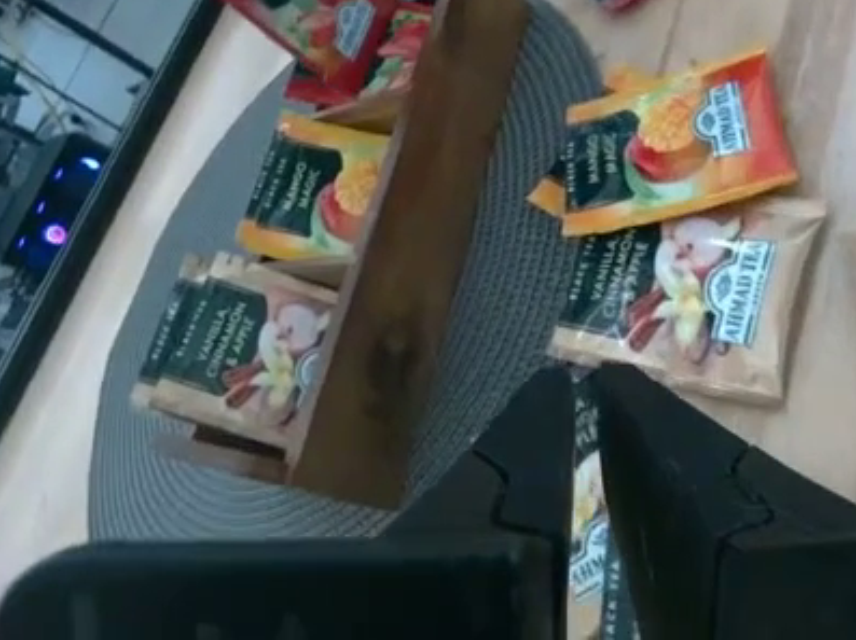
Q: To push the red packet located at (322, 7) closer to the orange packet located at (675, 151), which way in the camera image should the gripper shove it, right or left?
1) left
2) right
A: 2
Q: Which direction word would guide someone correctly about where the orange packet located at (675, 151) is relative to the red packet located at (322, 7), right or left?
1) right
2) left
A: 1
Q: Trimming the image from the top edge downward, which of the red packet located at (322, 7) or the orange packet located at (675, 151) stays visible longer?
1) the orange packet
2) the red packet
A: 1
